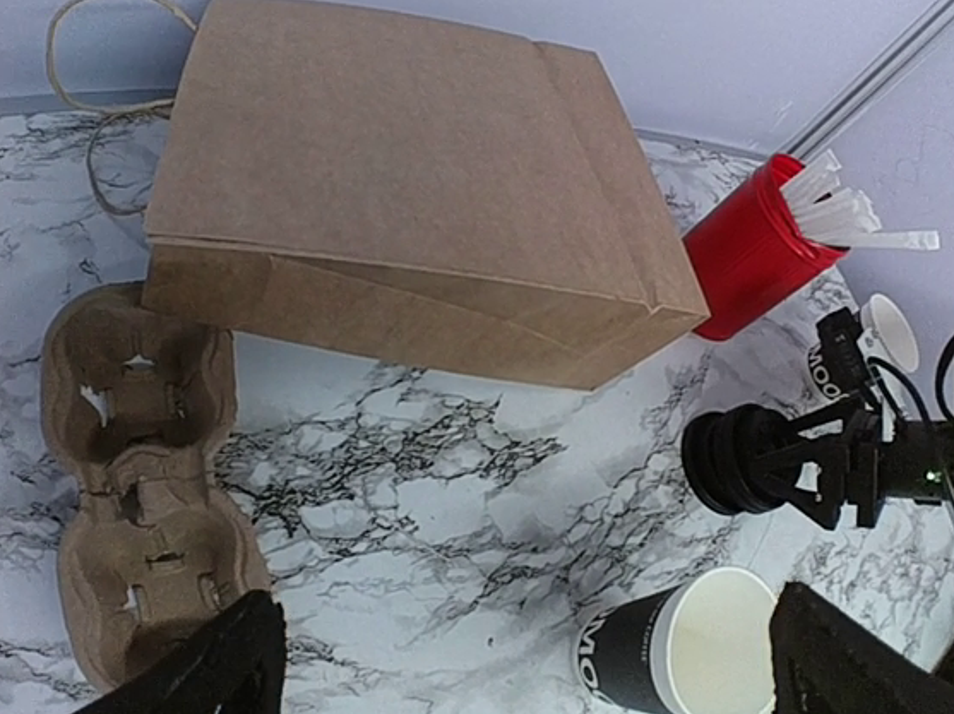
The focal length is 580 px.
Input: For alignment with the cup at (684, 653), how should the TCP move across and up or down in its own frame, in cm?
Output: 8.0 cm to the right; 16.4 cm down
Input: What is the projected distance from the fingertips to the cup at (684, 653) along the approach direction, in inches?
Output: about 3.8 in
